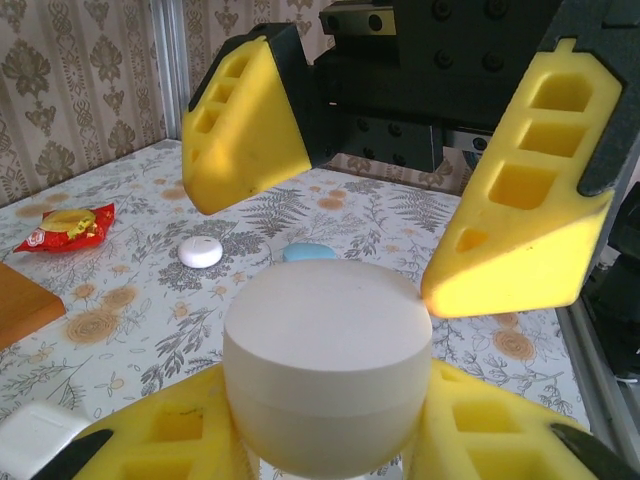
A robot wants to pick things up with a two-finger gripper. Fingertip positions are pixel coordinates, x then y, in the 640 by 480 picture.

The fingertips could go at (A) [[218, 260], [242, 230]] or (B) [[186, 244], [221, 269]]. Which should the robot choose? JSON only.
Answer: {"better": "B", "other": "finger_hits_object"}

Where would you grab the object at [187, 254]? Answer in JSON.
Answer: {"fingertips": [[169, 260], [232, 253]]}

